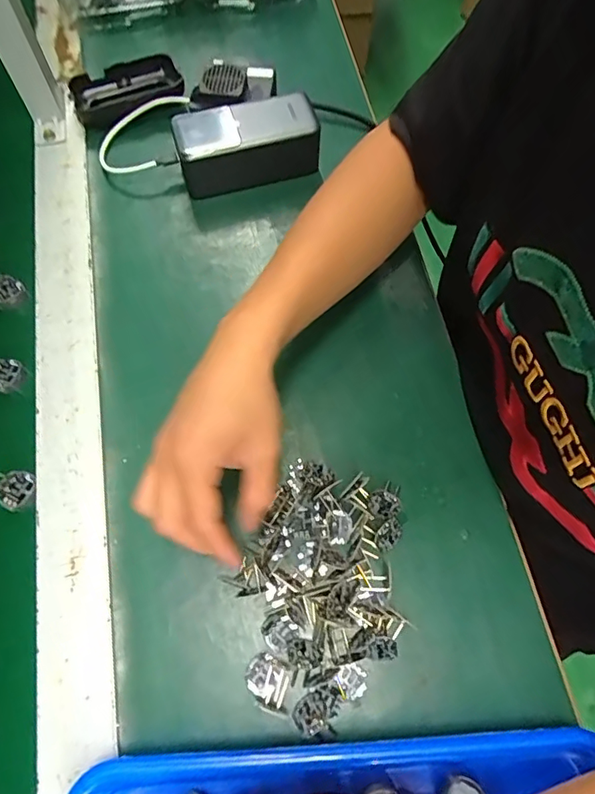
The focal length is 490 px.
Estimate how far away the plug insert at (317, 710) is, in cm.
32.1
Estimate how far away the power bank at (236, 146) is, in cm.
47.1
